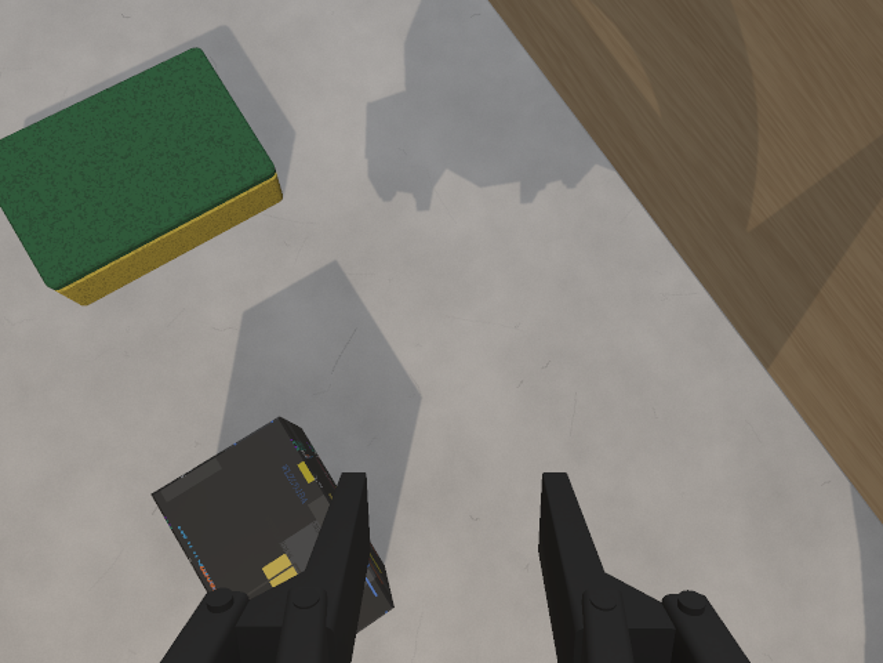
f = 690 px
closer to TCP (the box at column 260, row 515/pixel column 90, row 491): the box at column 260, row 515
the sponge at column 133, row 177 approach depth from the fingertips: 17.0 centimeters
TCP delta to pixel column 160, row 598: 13.2 centimeters left, 12.6 centimeters down and 10.6 centimeters forward
TCP to pixel column 716, row 375 along tool axis: 19.4 centimeters
shift to point the jaws at the sponge at column 133, row 177: 14.3 centimeters left and 5.3 centimeters up
pixel column 716, row 375 lateral offset from the fingertips: 13.9 centimeters right
